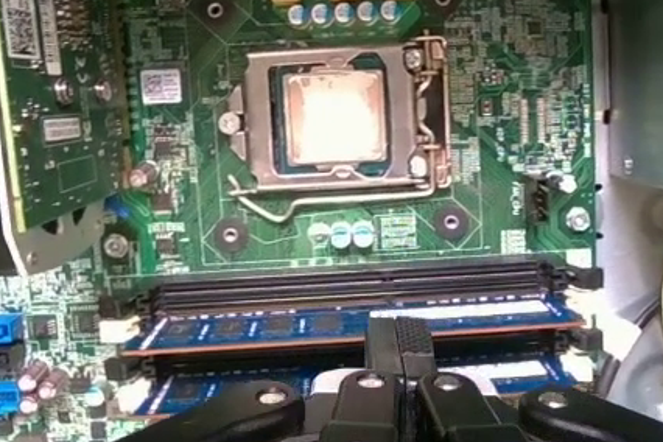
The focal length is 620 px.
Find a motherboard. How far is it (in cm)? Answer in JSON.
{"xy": [252, 24], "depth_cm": 20.3}
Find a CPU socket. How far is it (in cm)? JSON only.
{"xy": [335, 120], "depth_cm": 20.2}
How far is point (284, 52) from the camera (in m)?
0.202
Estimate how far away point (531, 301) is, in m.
0.197
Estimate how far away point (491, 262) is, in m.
0.208
